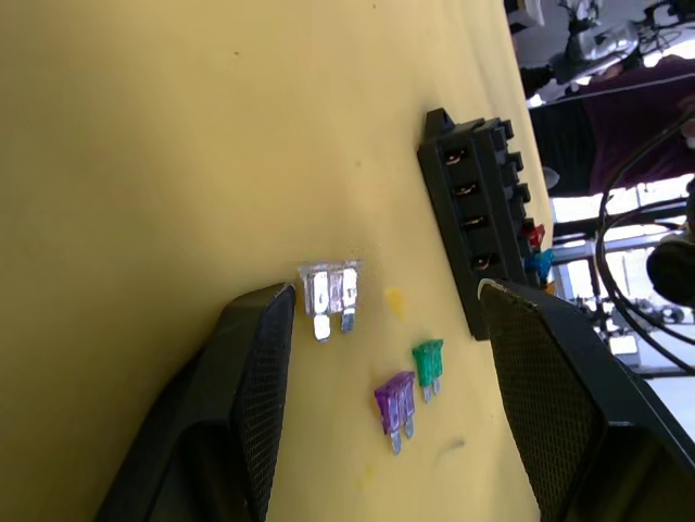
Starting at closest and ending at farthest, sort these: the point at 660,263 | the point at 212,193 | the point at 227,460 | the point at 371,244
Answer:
1. the point at 227,460
2. the point at 212,193
3. the point at 371,244
4. the point at 660,263

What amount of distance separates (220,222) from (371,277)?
59 millimetres

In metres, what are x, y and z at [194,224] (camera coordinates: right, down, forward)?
(-0.029, -0.007, 0.081)

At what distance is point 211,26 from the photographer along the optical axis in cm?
9.2

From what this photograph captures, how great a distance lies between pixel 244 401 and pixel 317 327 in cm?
4.4

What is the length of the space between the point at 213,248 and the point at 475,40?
318 mm

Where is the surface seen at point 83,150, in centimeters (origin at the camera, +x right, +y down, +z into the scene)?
(-4.1, -1.7, 6.6)

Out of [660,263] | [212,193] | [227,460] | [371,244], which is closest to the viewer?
[227,460]

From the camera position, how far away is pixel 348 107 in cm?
13.7

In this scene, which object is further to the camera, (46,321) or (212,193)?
(212,193)

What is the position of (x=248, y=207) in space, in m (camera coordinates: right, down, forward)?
(-0.022, -0.011, 0.094)

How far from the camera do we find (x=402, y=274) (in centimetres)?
15.2

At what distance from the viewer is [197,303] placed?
7.8cm

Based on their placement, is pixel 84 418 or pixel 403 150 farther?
pixel 403 150

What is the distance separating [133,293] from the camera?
0.069m

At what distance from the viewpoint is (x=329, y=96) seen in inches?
5.06

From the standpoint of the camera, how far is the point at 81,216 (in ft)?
0.212

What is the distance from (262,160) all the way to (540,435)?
7.9cm

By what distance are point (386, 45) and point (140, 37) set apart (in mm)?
120

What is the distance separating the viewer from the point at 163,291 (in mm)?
73

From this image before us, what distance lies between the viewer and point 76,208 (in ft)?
0.211

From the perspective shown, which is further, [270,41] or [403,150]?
[403,150]

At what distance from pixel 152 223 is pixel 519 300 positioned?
0.067m
